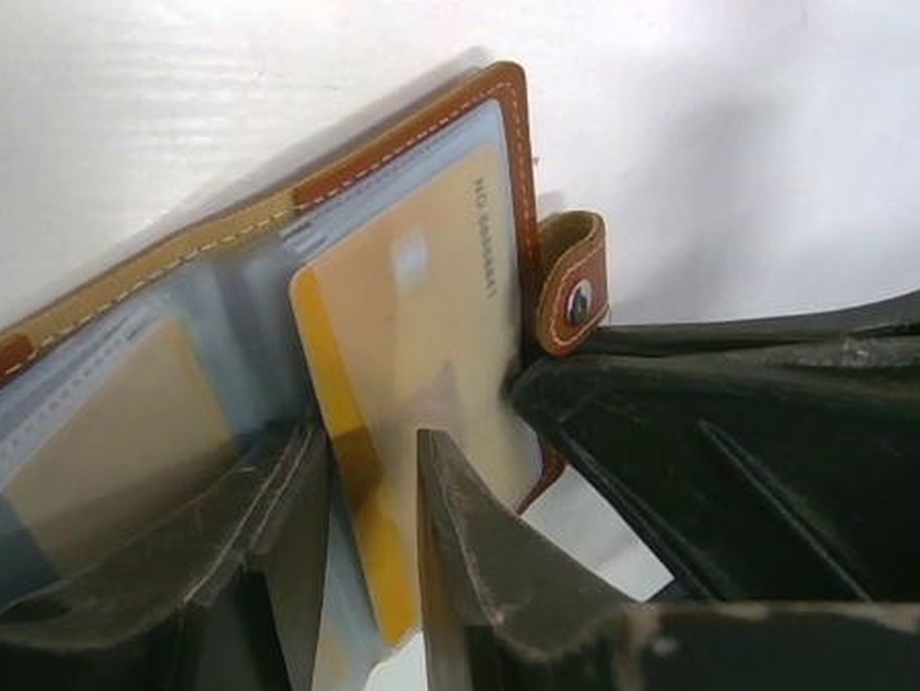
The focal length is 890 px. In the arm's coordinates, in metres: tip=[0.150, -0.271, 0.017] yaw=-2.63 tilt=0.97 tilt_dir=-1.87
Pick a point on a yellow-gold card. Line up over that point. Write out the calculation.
Yellow-gold card: pixel (409, 293)
Spot straight below the gripper: (352, 436)
Offset right in the picture ≈ 0.015 m
Offset up in the picture ≈ 0.023 m
Picture right, in the arm's axes = (cos(yaw), sin(yaw)) = (cos(-2.63), sin(-2.63)) = (-0.872, -0.490)
Picture up, in the arm's axes = (-sin(yaw), cos(yaw)) = (0.490, -0.872)
Move = offset right × picture right + offset up × picture up = 0.015 × (-0.872, -0.490) + 0.023 × (0.490, -0.872) = (-0.002, -0.027) m
New position = tip + move = (0.150, -0.271) + (-0.002, -0.027) = (0.148, -0.298) m
Length of the move = √((-0.002)² + (-0.027)²) = 0.027 m
Lined up already (within 0.02 m)? 0.027 ≥ 0.02, so no
